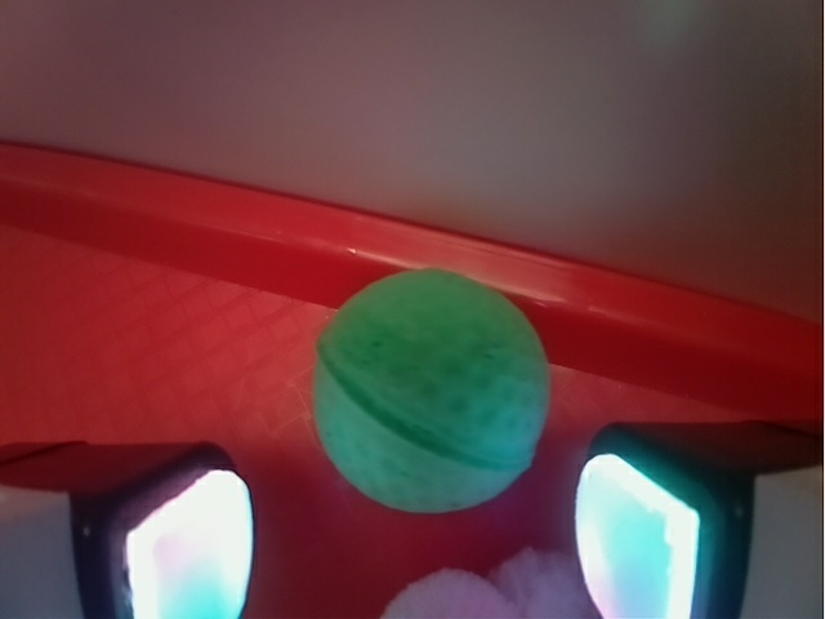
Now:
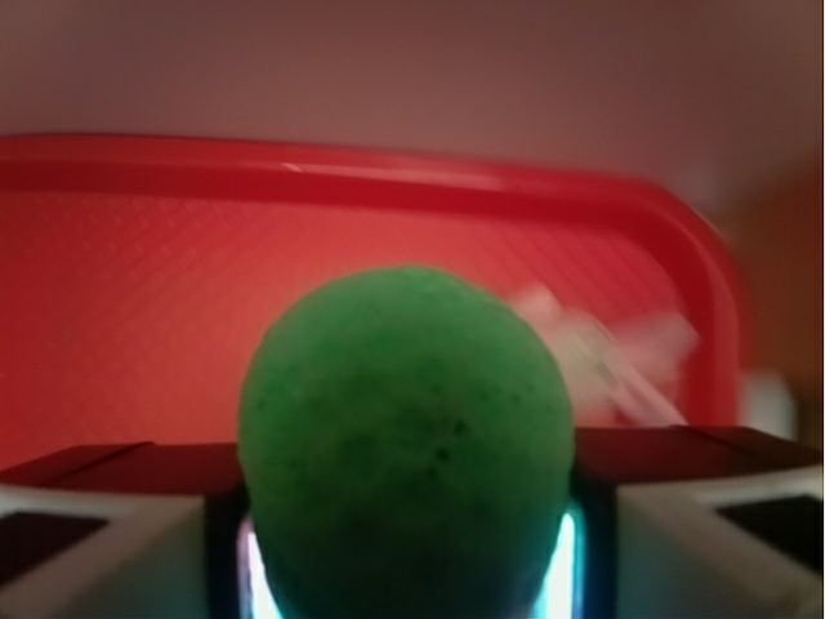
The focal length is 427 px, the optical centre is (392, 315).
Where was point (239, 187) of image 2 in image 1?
[145, 243]
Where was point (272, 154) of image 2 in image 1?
[198, 195]
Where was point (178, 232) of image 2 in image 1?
[51, 300]
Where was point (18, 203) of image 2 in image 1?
out of view
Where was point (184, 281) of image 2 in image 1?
[40, 382]
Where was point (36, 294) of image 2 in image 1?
out of view
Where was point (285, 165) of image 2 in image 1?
[213, 219]
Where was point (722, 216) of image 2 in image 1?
out of view
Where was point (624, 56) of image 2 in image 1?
out of view
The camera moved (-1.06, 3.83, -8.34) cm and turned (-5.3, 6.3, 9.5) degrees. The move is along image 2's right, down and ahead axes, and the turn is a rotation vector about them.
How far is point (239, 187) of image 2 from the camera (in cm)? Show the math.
Match in image 1: (145, 243)
Lens distortion: small
Corrected for the turn = (145, 243) rotated by (5.3, -6.3, -9.5) degrees = (60, 245)
Disparity in x = 60 - 239 = -179 px
Pixels from centre = 60 - 392 = -332 px
Depth = (focal length · move right - pixels from centre · move ahead) / disparity = (427 · (-1.06) - (-332) · (-8.34)) / (-179) = (-452.62 - 2768.88) / (-179) = -3221.5 / (-179) = 18.0 cm
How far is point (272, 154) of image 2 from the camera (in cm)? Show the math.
Match in image 1: (198, 195)
Lens distortion: small
Corrected for the turn = (198, 195) rotated by (5.3, -6.3, -9.5) degrees = (109, 184)
Disparity in x = 109 - 272 = -163 px
Pixels from centre = 109 - 392 = -283 px
Depth = (focal length · move right - pixels from centre · move ahead) / disparity = (427 · (-1.06) - (-283) · (-8.34)) / (-163) = (-452.62 - 2360.22) / (-163) = -2812.84 / (-163) = 17.3 cm
